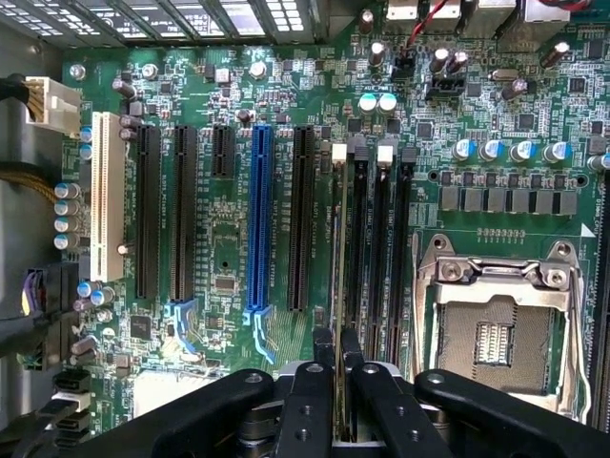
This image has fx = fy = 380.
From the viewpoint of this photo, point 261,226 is 18 cm away.
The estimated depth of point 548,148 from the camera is 17 cm.
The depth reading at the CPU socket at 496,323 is 18 cm.
